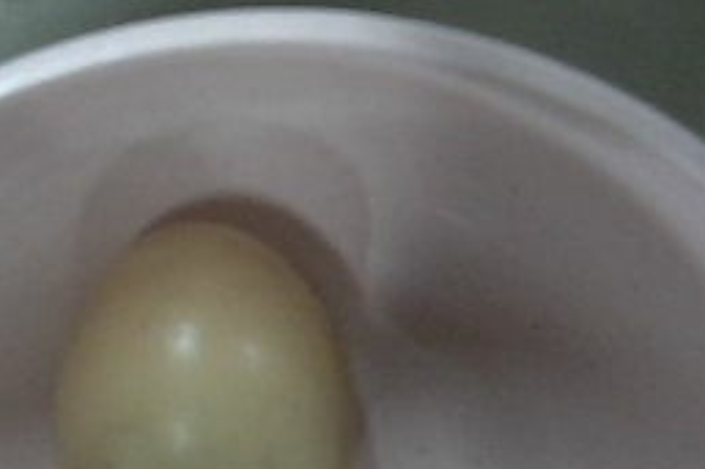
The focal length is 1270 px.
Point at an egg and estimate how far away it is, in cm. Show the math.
Position in the image: (207, 426)
Edges: (54, 392), (352, 458)
Apparent span = sqrt((352 - 54)**2 + (458 - 392)**2) = 305 px
True span ~ 4.2 cm
Depth = focal length * true span / apparent span = 1270 * 4.2 / 305 = 17.5 cm
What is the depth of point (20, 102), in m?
0.137
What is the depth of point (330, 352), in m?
0.176
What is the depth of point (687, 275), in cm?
14.9
